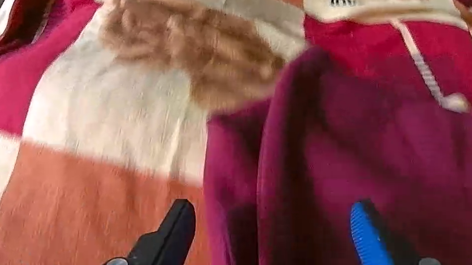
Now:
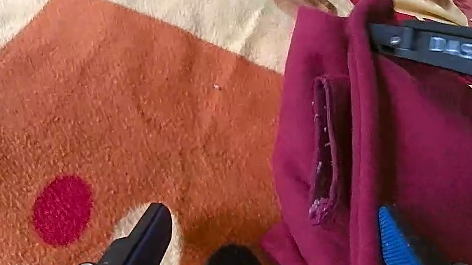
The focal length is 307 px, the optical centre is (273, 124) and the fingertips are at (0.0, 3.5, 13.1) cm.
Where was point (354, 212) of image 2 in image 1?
out of view
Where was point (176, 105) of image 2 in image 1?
[129, 232]
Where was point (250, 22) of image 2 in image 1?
[172, 139]
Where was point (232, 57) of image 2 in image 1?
[164, 179]
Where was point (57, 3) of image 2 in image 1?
[24, 155]
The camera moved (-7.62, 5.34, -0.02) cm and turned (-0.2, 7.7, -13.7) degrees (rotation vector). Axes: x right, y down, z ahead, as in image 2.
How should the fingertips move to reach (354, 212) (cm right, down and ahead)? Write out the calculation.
Match in image 1: out of view, so can't triangulate
Estimated depth ≈ 11.0 cm
Right of the camera ≈ 3.0 cm
Down from the camera ≈ 3.3 cm
Offset = (right, down, depth) − fingertips = (3.0, 3.3, 11.0) − (0.0, 3.5, 13.1) = (3.0, -0.2, -2.1) cm
Between the fingers? maybe
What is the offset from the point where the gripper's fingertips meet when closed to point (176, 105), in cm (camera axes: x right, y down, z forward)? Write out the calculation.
Match in image 1: (129, 232)
Lens distortion: too large to triangulate
Estimated depth ≈ 15.5 cm
Right of the camera ≈ -5.1 cm
Down from the camera ≈ -1.0 cm
Offset = (right, down, depth) − fingertips = (-5.1, -1.0, 15.5) − (0.0, 3.5, 13.1) = (-5.1, -4.5, 2.4) cm
Between the fingers? no
